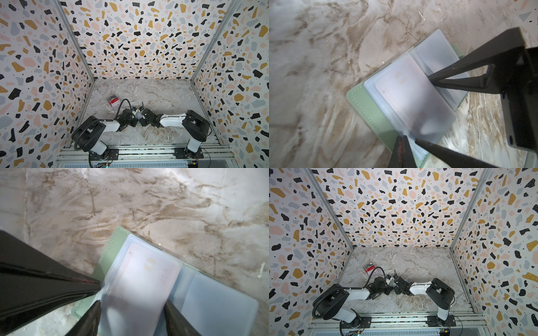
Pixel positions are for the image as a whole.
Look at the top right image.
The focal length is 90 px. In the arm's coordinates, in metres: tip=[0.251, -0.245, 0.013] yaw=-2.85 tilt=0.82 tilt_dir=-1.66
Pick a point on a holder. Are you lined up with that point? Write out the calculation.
Holder: pixel (371, 107)
Spot straight below the gripper: (398, 142)
Offset right in the picture ≈ -0.031 m
Offset up in the picture ≈ 0.032 m
Picture right, in the arm's axes = (cos(yaw), sin(yaw)) = (cos(-2.85), sin(-2.85)) = (-0.958, -0.287)
Picture up, in the arm's axes = (-sin(yaw), cos(yaw)) = (0.287, -0.958)
Move = offset right · picture right + offset up · picture up = -0.031 · (-0.958, -0.287) + 0.032 · (0.287, -0.958) = (0.039, -0.022) m
Target = tip + move = (0.251, -0.245) + (0.039, -0.022) = (0.290, -0.267) m
Length of the move = √(0.039² + (-0.022)²) = 0.045 m
Lined up (within 0.02 m)? 0.045 ≥ 0.02, so no
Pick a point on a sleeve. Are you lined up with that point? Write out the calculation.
Sleeve: pixel (415, 151)
Spot straight below the gripper: (398, 142)
Offset right in the picture ≈ 0.016 m
Offset up in the picture ≈ -0.009 m
Picture right, in the arm's axes = (cos(yaw), sin(yaw)) = (cos(-2.85), sin(-2.85)) = (-0.958, -0.287)
Picture up, in the arm's axes = (-sin(yaw), cos(yaw)) = (0.287, -0.958)
Move = offset right · picture right + offset up · picture up = 0.016 · (-0.958, -0.287) + (-0.009) · (0.287, -0.958) = (-0.018, 0.004) m
Target = tip + move = (0.251, -0.245) + (-0.018, 0.004) = (0.233, -0.241) m
Length of the move = √((-0.018)² + 0.004²) = 0.018 m
Lined up (within 0.02 m)? 0.018 < 0.02, so yes
